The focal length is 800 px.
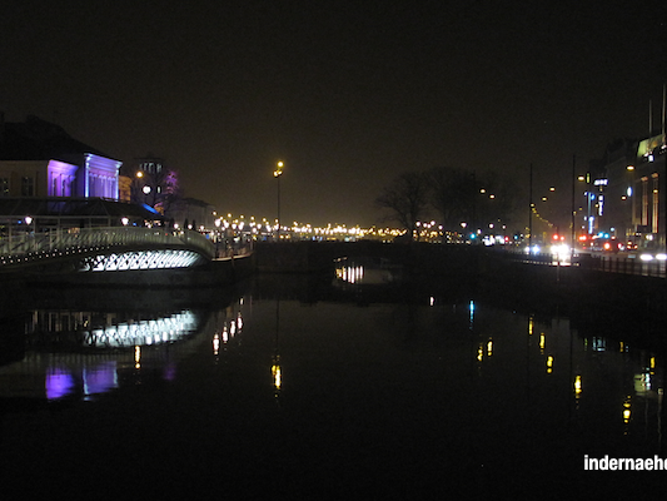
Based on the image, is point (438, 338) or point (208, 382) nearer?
point (208, 382)

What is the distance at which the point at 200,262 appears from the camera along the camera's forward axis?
5930cm

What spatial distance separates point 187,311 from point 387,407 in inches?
1020

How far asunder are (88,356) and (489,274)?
5549cm

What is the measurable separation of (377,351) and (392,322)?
1062 centimetres

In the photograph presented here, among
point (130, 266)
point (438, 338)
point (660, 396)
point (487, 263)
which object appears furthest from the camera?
point (487, 263)

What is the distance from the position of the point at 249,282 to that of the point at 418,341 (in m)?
38.1

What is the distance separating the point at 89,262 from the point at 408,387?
24.6m

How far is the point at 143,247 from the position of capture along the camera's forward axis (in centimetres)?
4589

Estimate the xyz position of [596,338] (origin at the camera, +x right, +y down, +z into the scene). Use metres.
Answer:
(11.37, 3.83, 35.42)

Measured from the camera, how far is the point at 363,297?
193 ft

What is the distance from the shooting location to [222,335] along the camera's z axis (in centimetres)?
3488

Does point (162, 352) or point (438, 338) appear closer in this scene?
point (162, 352)

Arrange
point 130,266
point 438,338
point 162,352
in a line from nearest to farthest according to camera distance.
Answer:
point 162,352 → point 438,338 → point 130,266

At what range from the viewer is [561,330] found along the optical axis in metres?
39.0

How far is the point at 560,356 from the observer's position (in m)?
30.5

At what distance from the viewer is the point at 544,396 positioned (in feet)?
75.2

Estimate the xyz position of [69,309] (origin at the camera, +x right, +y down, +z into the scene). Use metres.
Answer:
(-14.78, 3.33, 43.90)

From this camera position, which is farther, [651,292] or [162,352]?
[651,292]

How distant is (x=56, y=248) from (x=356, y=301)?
2199 centimetres

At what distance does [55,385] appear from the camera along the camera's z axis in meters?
22.9

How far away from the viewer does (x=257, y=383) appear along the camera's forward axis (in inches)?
929

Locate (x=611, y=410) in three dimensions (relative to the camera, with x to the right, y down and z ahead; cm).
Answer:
(720, 414, 2124)
